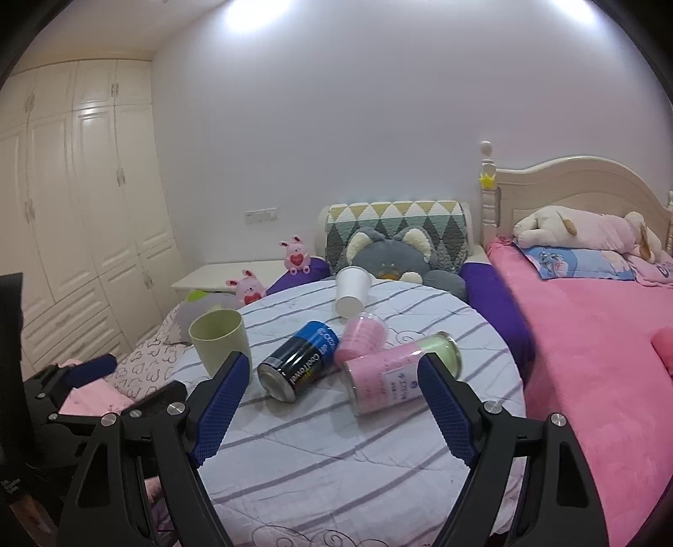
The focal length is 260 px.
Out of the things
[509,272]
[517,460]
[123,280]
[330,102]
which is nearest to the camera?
[517,460]

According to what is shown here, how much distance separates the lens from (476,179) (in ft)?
3.406

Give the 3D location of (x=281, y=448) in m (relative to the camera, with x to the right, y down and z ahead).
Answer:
(-0.057, 0.177, 0.244)

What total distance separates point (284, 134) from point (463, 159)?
3.091ft

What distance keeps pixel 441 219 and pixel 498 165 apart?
0.435 m

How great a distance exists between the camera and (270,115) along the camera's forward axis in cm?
119.9

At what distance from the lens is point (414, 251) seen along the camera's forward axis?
39.39 inches

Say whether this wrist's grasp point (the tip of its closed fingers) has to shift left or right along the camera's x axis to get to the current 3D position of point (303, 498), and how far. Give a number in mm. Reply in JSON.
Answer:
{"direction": "left", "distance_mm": 29}

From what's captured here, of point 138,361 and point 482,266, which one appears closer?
point 482,266

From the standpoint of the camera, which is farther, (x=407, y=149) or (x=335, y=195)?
(x=335, y=195)

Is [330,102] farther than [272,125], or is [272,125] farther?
[272,125]

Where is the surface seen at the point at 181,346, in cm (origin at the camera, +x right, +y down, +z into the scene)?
(-79.4, 30.7, 117.8)

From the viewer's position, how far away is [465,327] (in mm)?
385

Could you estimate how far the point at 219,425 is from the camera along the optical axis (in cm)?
7.8

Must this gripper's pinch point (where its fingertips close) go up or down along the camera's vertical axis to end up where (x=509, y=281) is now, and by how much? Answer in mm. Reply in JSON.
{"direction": "up", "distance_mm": 61}

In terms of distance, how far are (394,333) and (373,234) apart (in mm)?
737

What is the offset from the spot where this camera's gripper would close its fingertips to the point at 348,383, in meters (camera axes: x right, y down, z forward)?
(0.016, 0.069, 0.146)

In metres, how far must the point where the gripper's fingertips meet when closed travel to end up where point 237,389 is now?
0.052

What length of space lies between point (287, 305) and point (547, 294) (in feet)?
2.673

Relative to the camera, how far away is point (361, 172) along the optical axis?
4.002 feet

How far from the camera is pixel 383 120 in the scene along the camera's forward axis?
1.051 m

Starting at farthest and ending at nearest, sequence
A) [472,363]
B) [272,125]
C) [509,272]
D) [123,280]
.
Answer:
[123,280]
[272,125]
[509,272]
[472,363]

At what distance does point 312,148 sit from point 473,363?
1.283 metres

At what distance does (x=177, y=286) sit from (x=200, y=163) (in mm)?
867

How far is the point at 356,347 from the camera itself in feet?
1.056

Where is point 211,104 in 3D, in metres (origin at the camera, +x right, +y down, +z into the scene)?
(-0.794, -1.201, 1.243)

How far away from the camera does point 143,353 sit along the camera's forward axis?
3.780ft
